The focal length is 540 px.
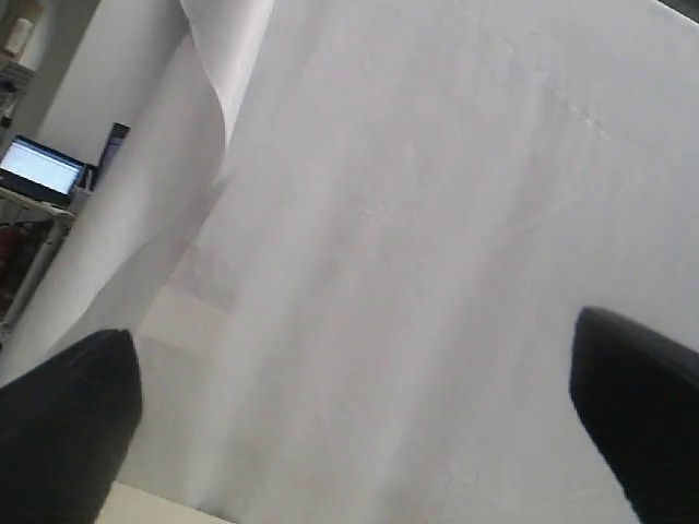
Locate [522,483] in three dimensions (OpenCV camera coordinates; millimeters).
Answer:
(285, 399, 883)

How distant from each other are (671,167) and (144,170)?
79.4 cm

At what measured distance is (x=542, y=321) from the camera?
85.0 cm

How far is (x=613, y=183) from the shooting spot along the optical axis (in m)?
0.849

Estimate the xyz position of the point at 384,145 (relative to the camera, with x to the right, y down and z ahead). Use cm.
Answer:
(5.5, -13.5, 79.0)

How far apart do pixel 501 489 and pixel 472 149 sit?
55.0 centimetres

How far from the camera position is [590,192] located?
845mm

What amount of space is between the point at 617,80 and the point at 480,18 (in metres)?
0.238

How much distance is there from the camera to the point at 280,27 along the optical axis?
0.756 metres

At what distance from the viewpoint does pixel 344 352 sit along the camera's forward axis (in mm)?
813

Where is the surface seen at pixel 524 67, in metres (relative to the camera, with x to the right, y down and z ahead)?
(0.269, -0.259, 0.822)

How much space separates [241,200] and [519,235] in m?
0.425

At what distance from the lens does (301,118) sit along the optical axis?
768 mm

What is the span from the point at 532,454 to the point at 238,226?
0.595 metres

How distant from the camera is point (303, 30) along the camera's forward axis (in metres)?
0.760

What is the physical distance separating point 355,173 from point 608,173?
15.80 inches

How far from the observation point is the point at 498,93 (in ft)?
2.675

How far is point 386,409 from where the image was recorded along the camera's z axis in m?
0.835
